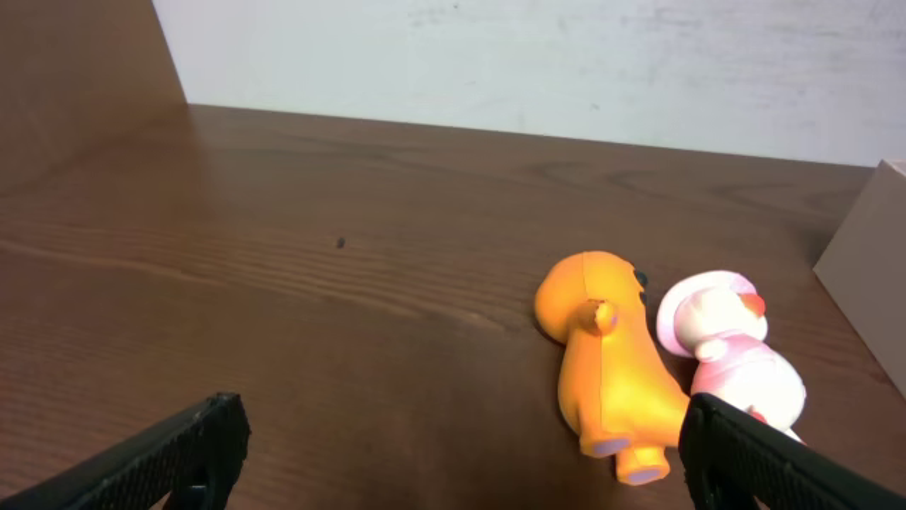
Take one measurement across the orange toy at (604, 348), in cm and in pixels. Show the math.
True span ≈ 13.3 cm
Opposite edges: (571, 256), (651, 480)
Span in pixels = √((651 - 571)² + (480 - 256)²) = 238 px
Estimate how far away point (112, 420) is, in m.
0.264
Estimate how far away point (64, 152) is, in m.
0.518
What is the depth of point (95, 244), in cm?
40.0
